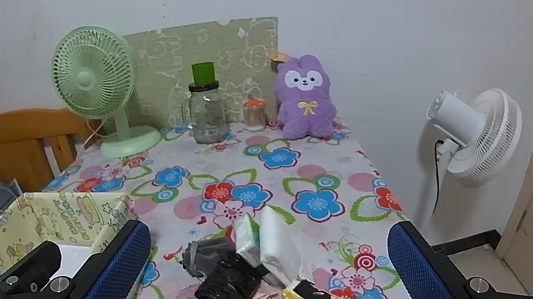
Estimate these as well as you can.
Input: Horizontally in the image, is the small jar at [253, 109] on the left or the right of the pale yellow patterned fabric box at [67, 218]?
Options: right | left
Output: right
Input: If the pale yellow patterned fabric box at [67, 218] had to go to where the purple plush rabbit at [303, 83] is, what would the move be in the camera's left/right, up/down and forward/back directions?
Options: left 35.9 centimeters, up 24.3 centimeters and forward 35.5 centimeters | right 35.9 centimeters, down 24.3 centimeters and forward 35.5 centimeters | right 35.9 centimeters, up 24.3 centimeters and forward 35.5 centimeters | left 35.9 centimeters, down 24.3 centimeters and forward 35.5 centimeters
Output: right 35.9 centimeters, up 24.3 centimeters and forward 35.5 centimeters
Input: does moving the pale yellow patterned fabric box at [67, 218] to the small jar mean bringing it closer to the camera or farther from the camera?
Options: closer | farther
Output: farther
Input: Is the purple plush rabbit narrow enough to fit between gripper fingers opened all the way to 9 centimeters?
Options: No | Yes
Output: No
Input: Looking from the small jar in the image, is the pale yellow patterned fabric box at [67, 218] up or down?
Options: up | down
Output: down
